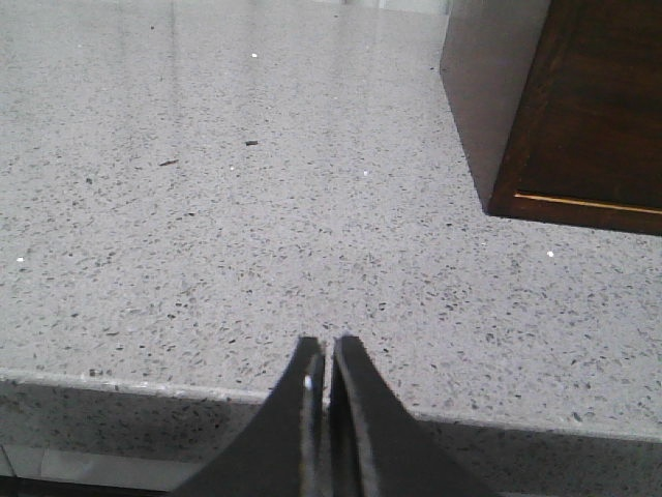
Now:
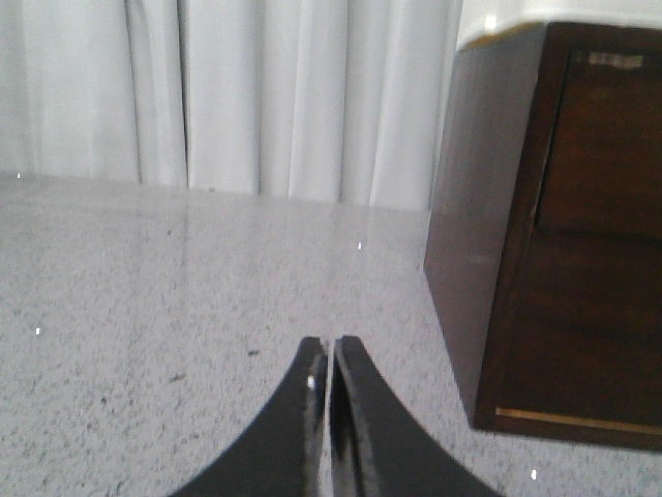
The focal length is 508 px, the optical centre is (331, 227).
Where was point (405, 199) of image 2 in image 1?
[420, 0]
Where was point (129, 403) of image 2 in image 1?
[117, 183]
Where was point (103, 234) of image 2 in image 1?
[78, 27]
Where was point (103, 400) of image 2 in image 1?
[89, 180]
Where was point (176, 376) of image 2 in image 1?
[167, 161]
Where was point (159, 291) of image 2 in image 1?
[144, 83]
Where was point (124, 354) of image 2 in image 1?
[109, 140]
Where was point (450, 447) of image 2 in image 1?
[463, 229]
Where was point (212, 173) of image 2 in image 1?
out of view
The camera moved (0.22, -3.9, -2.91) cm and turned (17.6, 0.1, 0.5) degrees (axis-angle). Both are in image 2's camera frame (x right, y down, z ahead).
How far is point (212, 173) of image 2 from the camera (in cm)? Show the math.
Same point in image 1: out of view, so can't triangulate
Depth ≈ 76.3 cm
